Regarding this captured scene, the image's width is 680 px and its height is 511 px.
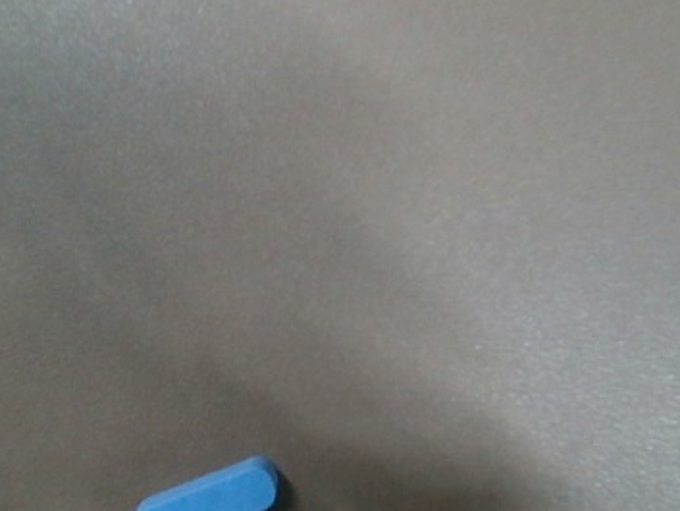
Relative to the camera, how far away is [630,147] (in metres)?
0.15

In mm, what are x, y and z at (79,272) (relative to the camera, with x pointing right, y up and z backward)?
(-53, -4, -152)

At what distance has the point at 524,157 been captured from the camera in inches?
5.92

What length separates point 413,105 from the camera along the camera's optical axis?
151 mm

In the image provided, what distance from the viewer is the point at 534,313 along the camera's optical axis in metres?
0.15

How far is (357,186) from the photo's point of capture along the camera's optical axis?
0.15 metres

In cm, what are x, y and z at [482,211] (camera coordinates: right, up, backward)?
(2.9, 0.9, -15.1)

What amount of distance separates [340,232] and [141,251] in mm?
41

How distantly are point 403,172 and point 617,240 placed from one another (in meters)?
0.04

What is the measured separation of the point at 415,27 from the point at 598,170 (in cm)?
4.6

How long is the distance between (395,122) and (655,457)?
0.09 metres

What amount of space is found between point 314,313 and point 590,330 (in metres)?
0.06

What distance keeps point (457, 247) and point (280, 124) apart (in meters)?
0.04

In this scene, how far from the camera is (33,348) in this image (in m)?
0.15

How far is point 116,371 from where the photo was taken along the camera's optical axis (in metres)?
0.15

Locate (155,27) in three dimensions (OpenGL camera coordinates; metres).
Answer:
(-0.037, 0.046, -0.151)

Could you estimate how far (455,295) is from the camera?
151mm

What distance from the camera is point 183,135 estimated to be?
15.1 cm
